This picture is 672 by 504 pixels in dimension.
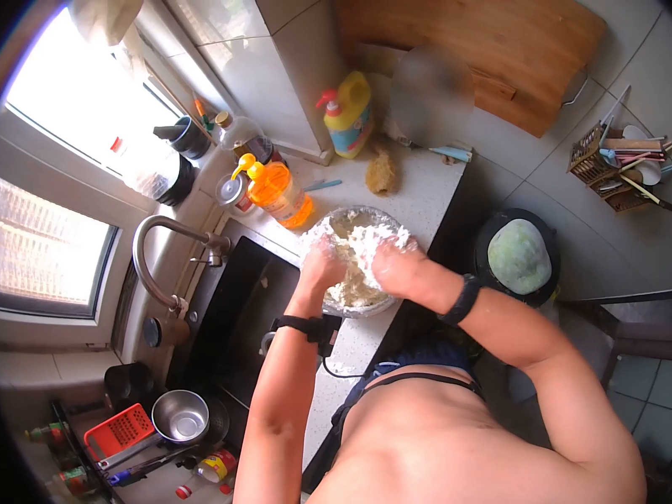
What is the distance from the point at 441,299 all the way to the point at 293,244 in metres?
0.466

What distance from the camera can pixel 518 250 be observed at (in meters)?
0.455

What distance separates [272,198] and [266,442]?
449 millimetres

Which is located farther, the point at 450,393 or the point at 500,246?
the point at 500,246

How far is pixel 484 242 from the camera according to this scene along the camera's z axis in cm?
59.0

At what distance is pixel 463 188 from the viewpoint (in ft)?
2.456

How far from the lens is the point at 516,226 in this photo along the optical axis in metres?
0.473

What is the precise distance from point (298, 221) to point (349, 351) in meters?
0.351

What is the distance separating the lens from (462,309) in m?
0.267

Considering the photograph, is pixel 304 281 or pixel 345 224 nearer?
pixel 304 281

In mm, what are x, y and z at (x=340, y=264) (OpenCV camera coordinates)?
(7, 20, 407)

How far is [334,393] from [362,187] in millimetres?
531

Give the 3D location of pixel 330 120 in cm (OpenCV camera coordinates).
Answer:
(-1.9, -29.0, 51.7)

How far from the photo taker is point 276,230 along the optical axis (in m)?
0.697

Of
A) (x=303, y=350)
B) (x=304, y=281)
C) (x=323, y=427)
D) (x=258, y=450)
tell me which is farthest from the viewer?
(x=323, y=427)

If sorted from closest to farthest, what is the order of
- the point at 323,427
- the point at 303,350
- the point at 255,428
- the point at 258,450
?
the point at 258,450 < the point at 255,428 < the point at 303,350 < the point at 323,427

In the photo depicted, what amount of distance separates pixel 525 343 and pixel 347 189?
0.559 meters

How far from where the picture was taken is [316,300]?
0.362 metres

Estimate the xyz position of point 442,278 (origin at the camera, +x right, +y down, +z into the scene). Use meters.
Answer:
(0.128, 0.031, 0.289)

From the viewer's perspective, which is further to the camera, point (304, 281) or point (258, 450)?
point (304, 281)

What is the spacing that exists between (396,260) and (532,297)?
0.518 m

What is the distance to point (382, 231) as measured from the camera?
387 millimetres

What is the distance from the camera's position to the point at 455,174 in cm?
61.4
